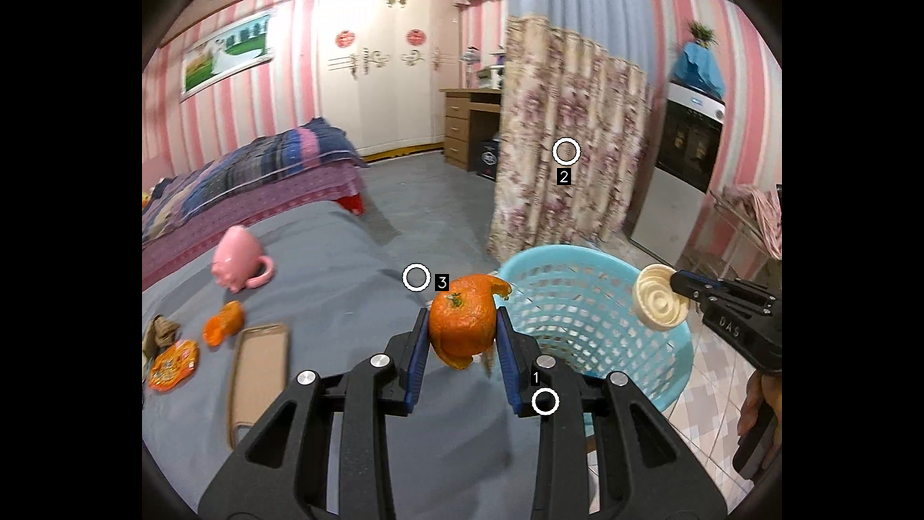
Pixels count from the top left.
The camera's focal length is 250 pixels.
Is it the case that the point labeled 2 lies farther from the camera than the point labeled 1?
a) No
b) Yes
b) Yes
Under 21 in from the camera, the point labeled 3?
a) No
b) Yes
a) No
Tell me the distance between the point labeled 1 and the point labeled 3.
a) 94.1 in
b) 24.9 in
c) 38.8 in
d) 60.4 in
c) 38.8 in
